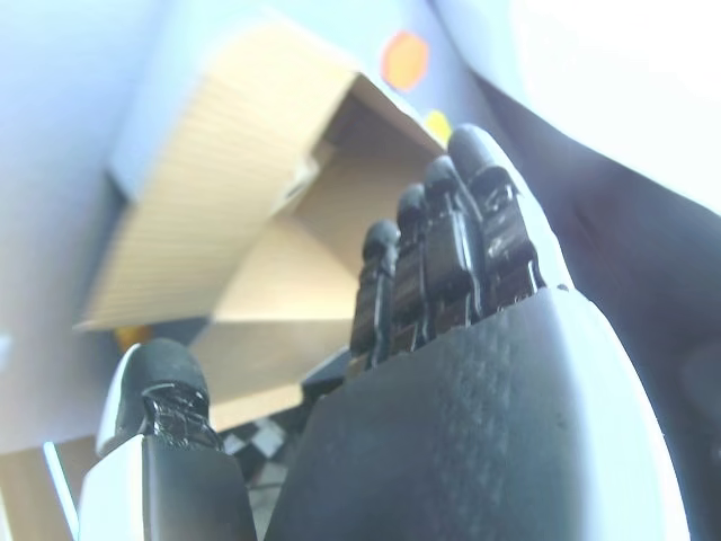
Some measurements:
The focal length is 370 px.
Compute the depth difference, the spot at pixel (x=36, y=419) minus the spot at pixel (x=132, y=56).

139 millimetres

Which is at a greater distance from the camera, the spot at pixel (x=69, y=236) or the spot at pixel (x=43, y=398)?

the spot at pixel (x=43, y=398)

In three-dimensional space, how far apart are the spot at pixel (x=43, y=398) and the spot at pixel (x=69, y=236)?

193 millimetres

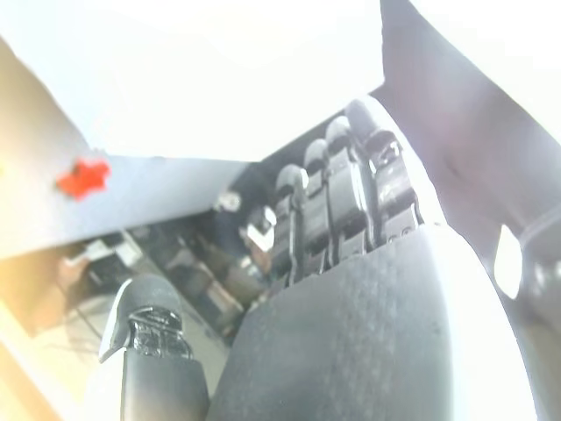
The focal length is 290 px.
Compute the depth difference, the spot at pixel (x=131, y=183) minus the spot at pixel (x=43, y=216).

95 millimetres

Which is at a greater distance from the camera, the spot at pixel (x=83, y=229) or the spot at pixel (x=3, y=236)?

the spot at pixel (x=83, y=229)

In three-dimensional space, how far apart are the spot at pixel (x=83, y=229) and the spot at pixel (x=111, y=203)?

61 millimetres

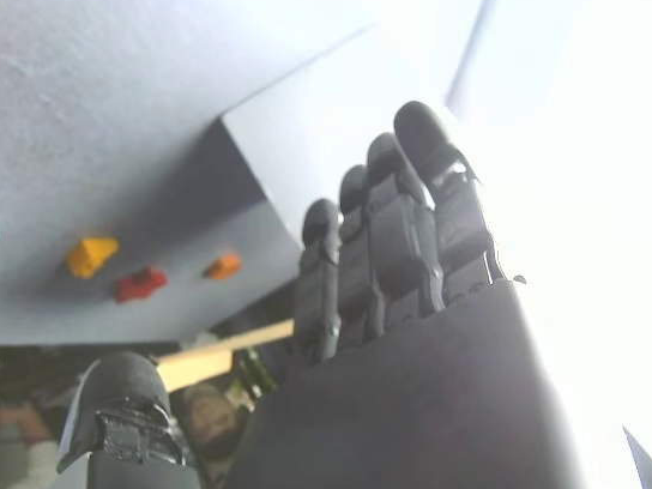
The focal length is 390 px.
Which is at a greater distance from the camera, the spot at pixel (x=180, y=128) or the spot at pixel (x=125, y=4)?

the spot at pixel (x=180, y=128)

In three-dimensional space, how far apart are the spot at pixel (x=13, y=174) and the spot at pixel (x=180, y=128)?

107 millimetres

